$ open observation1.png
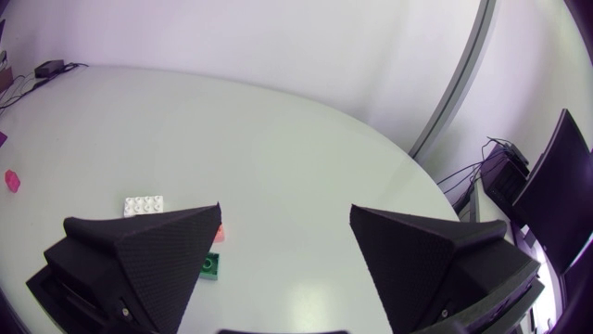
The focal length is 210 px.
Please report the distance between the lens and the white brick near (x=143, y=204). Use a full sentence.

The depth of the white brick near (x=143, y=204) is 9.9 in.

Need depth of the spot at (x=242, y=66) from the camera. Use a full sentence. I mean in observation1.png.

The spot at (x=242, y=66) lies at roughly 26.5 in from the camera.

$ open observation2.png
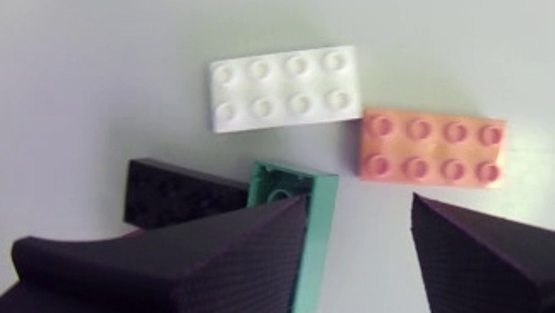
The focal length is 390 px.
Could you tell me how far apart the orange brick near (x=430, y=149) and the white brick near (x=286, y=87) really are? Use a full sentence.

The Euclidean distance from the orange brick near (x=430, y=149) to the white brick near (x=286, y=87) measures 2.6 in.

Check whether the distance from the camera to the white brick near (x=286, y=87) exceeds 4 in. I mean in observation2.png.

Yes

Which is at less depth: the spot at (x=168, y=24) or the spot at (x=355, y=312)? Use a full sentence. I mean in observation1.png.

For the spot at (x=168, y=24) versus the spot at (x=355, y=312), closer to the camera is the spot at (x=355, y=312).

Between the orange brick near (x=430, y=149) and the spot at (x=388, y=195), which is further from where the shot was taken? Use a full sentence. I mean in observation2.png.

Out of the spot at (x=388, y=195) and the orange brick near (x=430, y=149), the one further from the camera is the spot at (x=388, y=195).

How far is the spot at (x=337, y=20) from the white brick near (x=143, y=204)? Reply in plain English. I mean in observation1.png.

Straight-line distance, the spot at (x=337, y=20) to the white brick near (x=143, y=204): 27.8 in.

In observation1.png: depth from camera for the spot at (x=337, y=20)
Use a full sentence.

Measured from the camera, the spot at (x=337, y=20) is 22.3 in away.

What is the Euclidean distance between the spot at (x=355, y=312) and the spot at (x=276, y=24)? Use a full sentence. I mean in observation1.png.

The real-world distance between the spot at (x=355, y=312) and the spot at (x=276, y=24) is approximately 29.3 in.

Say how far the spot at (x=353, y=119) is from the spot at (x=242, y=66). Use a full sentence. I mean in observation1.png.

The 3D distance between the spot at (x=353, y=119) and the spot at (x=242, y=66) comes to 16.8 in.

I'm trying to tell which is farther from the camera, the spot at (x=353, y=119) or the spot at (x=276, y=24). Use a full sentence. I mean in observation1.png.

Comparing how far the spot at (x=353, y=119) and the spot at (x=276, y=24) are from the camera, the farther is the spot at (x=353, y=119).

